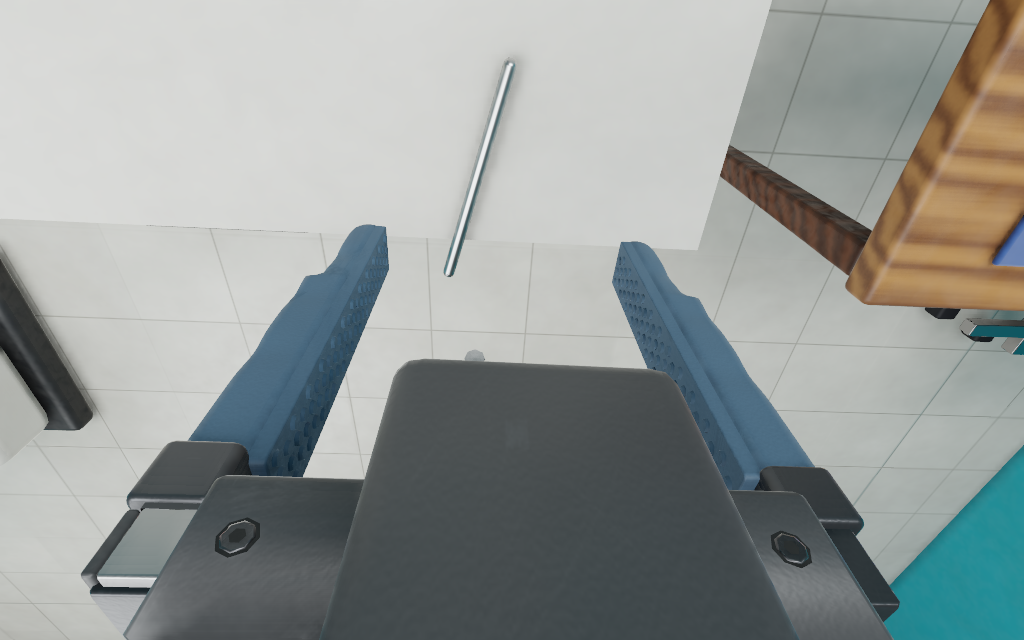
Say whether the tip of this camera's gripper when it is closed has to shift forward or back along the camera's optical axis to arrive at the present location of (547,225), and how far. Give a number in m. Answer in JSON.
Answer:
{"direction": "forward", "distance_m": 0.146}

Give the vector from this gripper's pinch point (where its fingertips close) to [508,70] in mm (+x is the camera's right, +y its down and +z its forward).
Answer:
(1, -111, 86)

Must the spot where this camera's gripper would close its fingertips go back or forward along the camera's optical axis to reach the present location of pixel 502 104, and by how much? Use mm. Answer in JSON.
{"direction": "forward", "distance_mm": 96}

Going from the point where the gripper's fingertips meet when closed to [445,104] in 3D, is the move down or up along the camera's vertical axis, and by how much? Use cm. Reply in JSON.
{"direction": "up", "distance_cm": 10.1}

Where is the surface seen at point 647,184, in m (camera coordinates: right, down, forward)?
(0.086, -0.086, 0.299)

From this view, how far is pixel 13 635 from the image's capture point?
2.592 meters

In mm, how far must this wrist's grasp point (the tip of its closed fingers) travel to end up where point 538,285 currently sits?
1259

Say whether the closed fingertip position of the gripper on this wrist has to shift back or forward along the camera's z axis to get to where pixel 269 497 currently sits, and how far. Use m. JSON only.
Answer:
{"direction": "back", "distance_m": 0.108}

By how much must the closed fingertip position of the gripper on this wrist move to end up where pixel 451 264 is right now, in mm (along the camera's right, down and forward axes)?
(-38, -14, 150)

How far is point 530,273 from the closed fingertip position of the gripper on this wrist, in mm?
1237

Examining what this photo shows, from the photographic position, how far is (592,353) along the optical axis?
156.7 centimetres

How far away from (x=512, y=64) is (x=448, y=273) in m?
0.133

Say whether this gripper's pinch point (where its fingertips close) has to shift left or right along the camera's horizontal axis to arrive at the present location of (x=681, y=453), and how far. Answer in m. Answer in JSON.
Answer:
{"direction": "right", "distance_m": 0.018}

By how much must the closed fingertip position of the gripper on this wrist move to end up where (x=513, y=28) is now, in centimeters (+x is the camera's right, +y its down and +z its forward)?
(0.4, -13.3, 8.4)

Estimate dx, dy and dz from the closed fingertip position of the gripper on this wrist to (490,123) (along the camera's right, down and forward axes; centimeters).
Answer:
(-0.9, -8.9, 10.1)

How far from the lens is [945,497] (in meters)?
2.030

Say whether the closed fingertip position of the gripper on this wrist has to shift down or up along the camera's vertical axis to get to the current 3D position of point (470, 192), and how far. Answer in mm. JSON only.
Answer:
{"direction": "up", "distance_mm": 56}

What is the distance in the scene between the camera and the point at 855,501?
2037 mm
